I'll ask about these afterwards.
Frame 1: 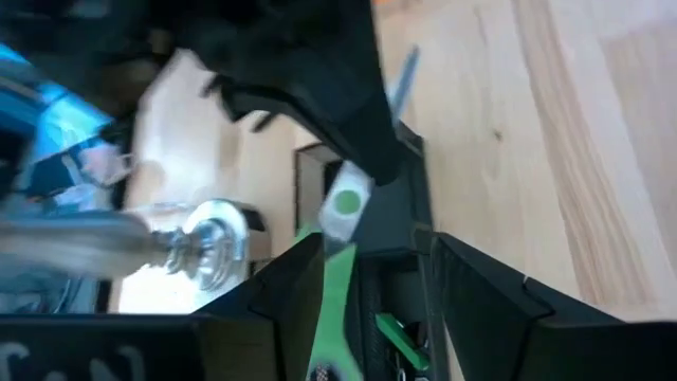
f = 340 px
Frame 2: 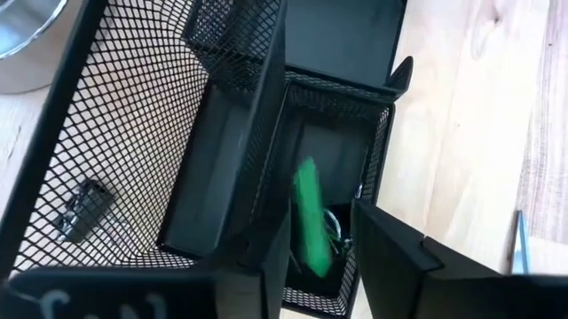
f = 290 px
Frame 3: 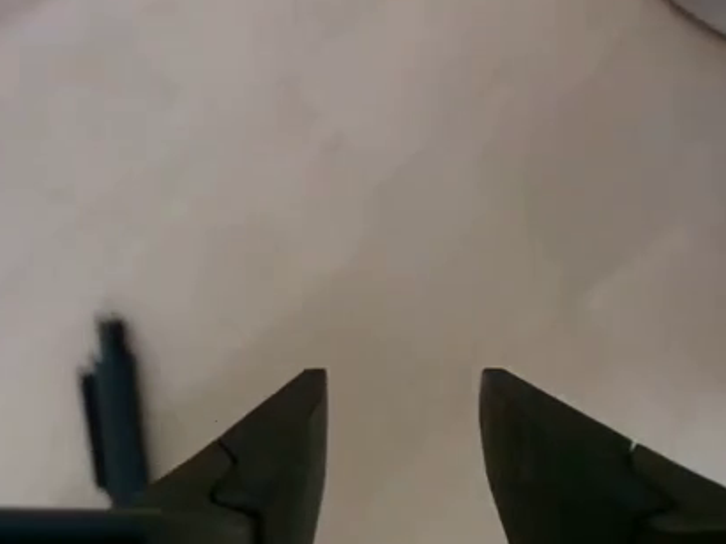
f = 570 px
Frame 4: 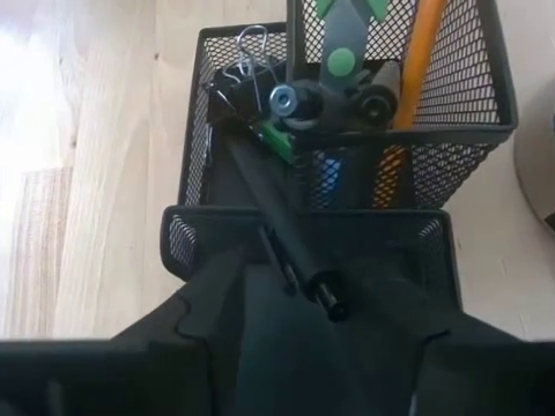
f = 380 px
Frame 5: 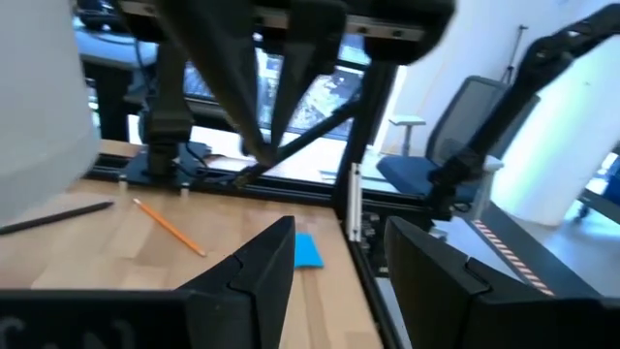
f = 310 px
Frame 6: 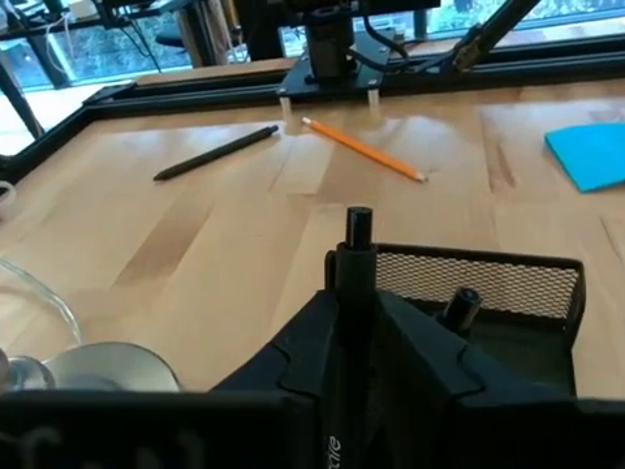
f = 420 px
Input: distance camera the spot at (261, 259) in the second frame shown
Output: I'd say 6.6 centimeters.
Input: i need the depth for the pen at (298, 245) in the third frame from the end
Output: Estimated at 10.9 centimeters.
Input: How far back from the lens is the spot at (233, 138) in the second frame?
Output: The camera is 17.2 centimeters from the spot at (233, 138) in the second frame.
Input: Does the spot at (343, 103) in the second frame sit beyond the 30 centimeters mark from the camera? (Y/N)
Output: N
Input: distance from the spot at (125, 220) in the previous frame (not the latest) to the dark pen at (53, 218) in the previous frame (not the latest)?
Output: The distance is about 9.2 centimeters.
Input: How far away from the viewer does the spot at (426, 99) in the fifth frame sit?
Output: The spot at (426, 99) in the fifth frame sits about 253.1 centimeters away.
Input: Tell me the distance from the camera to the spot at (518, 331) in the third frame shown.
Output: It's roughly 15.7 centimeters from the lens.
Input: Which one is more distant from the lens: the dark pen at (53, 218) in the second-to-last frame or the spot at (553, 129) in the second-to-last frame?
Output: The spot at (553, 129) in the second-to-last frame is the farther one.
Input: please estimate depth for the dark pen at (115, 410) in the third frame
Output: It's roughly 13.1 centimeters from the lens.
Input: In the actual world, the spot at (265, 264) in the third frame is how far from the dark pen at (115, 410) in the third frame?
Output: Around 5.0 centimeters.
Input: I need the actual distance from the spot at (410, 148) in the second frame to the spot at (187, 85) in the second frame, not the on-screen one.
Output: Close to 14.0 centimeters.
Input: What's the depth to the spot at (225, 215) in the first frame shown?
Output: Maybe 36.9 centimeters.
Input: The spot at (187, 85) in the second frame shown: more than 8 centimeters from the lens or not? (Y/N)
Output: Y
